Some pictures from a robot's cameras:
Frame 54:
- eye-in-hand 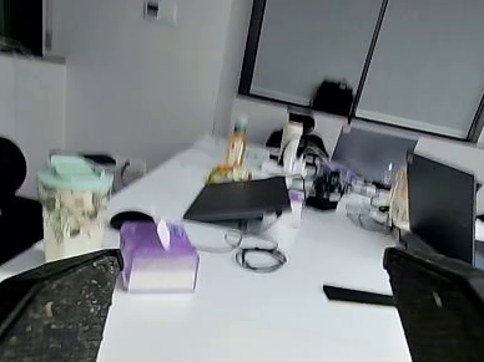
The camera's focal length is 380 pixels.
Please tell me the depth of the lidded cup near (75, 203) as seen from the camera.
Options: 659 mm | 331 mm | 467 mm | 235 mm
467 mm
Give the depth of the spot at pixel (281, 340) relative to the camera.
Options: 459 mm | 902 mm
459 mm
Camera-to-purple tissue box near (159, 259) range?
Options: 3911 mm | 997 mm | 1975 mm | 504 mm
504 mm
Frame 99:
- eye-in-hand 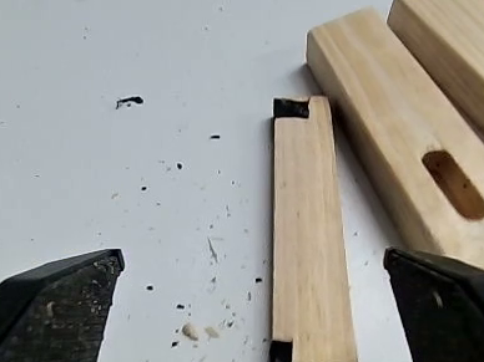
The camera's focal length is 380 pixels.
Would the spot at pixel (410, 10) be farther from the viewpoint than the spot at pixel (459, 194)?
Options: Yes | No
Yes
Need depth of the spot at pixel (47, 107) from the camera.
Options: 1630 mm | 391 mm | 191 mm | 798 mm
191 mm
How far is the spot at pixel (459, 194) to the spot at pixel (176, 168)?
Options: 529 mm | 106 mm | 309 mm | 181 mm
106 mm
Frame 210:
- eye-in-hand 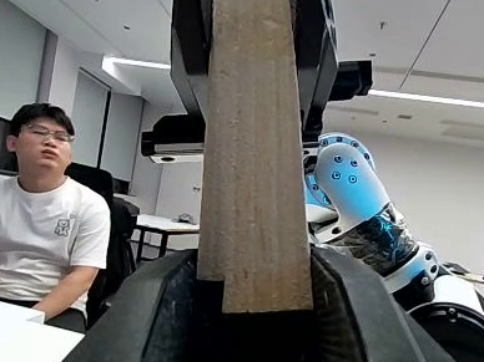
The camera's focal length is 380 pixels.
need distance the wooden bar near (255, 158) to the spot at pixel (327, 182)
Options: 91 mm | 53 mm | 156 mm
156 mm
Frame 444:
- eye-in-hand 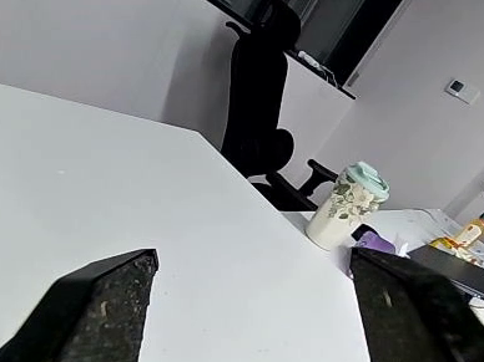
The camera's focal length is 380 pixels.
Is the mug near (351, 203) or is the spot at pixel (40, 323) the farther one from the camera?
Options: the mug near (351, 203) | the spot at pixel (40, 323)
the mug near (351, 203)
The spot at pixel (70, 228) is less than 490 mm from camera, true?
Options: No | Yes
Yes
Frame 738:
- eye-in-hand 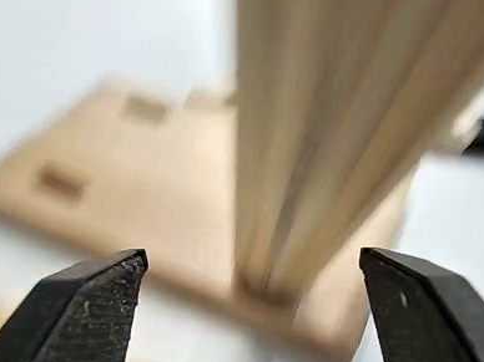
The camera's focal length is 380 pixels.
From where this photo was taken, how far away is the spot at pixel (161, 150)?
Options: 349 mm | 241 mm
241 mm
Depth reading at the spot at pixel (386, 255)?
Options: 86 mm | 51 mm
86 mm
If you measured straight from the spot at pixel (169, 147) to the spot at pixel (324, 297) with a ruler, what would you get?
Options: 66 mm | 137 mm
137 mm
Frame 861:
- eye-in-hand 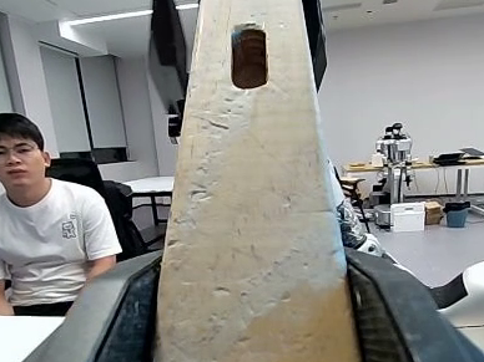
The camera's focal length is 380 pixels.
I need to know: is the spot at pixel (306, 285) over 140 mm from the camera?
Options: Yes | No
No
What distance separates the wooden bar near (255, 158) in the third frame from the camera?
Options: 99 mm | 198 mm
99 mm
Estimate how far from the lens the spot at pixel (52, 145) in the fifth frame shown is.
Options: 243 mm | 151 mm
243 mm
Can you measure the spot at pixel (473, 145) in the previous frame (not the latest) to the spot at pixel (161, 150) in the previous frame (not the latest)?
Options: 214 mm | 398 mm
214 mm
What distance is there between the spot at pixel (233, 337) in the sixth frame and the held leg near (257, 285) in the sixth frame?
12 mm.
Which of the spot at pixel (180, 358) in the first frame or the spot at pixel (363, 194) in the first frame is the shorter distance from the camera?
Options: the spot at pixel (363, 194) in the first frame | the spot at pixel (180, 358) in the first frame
the spot at pixel (180, 358) in the first frame
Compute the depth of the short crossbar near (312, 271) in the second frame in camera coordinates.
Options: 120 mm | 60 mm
120 mm
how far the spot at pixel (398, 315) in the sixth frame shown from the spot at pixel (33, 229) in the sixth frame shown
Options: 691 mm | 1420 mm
1420 mm
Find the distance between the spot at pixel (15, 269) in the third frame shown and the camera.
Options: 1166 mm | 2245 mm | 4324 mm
1166 mm
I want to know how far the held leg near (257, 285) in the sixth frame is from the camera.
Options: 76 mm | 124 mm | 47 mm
76 mm
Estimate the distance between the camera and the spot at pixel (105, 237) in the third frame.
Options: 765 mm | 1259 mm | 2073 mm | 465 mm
1259 mm
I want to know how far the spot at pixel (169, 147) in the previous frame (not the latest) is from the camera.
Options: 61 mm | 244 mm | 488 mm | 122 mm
244 mm
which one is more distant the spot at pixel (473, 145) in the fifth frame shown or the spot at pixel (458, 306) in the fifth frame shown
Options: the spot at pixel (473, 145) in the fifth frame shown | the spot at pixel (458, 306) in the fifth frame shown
the spot at pixel (473, 145) in the fifth frame shown
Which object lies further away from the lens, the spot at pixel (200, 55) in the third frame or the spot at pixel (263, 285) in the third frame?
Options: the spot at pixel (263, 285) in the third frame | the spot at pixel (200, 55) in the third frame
the spot at pixel (200, 55) in the third frame
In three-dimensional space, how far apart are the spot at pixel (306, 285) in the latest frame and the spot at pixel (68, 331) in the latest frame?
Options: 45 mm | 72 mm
45 mm
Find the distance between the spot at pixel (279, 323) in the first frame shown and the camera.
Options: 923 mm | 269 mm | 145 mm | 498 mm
498 mm
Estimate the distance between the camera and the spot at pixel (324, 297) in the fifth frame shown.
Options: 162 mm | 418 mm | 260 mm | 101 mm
162 mm
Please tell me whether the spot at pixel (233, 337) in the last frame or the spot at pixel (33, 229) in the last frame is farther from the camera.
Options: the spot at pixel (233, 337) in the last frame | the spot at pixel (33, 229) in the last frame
the spot at pixel (33, 229) in the last frame
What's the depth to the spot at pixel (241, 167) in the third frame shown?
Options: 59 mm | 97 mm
97 mm
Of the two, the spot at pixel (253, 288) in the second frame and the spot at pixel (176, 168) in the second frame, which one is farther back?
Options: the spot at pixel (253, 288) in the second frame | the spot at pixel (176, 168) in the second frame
the spot at pixel (176, 168) in the second frame
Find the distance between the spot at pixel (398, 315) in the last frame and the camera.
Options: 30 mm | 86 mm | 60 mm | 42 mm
60 mm
